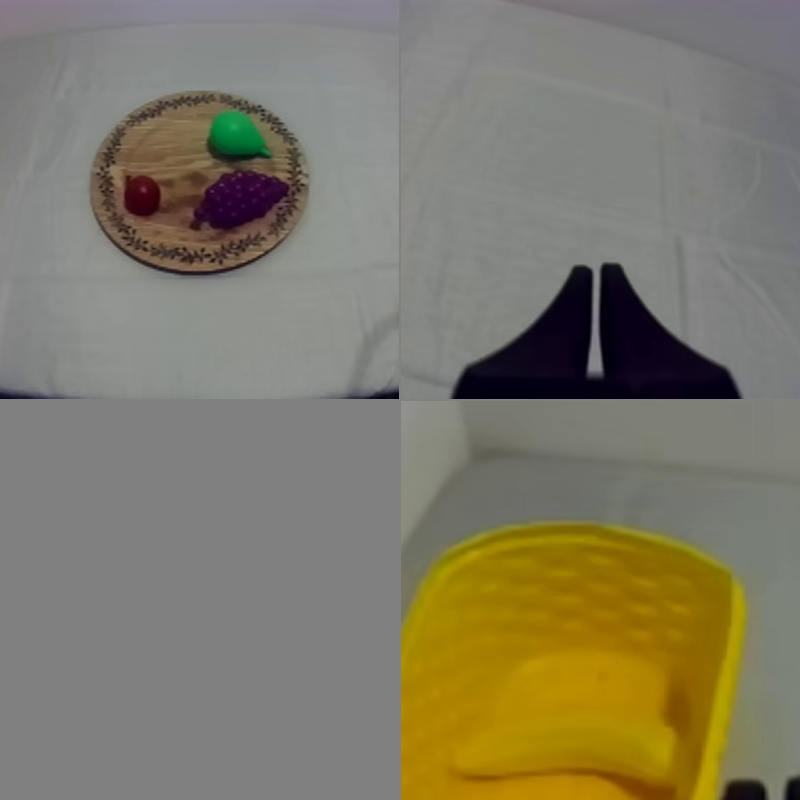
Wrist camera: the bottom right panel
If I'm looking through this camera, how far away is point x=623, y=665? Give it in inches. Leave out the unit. 21.7
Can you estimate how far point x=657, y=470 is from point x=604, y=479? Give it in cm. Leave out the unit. 4.7
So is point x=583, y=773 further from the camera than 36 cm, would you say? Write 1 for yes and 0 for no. 1
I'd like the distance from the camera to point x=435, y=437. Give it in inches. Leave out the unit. 28.3
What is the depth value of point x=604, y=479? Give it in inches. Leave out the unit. 28.0
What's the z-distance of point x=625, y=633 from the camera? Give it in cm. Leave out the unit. 54.4
